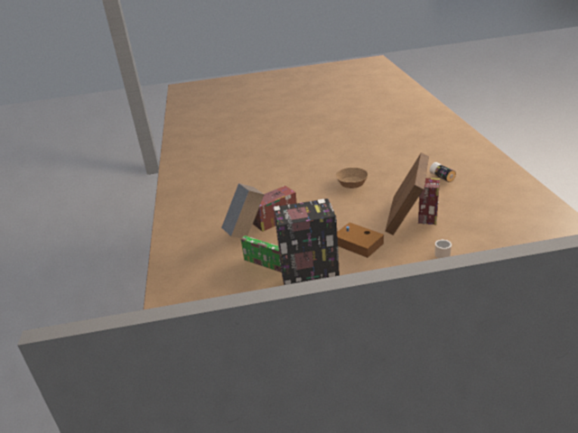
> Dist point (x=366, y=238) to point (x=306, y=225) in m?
0.229
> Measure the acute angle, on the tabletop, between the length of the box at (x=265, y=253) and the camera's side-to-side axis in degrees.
33
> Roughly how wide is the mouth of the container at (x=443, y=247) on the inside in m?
0.028
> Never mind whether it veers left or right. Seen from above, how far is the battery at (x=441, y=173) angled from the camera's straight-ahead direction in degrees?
28
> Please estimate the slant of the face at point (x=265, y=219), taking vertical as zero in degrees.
1
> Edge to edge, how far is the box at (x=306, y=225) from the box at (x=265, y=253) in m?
0.013
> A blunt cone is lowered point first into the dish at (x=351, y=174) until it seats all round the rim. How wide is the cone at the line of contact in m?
0.082
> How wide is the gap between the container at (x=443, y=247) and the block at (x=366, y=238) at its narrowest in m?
0.110
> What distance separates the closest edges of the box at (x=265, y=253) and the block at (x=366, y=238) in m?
0.129
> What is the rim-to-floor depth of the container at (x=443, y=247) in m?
0.020
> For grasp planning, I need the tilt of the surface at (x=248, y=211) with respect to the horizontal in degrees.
90
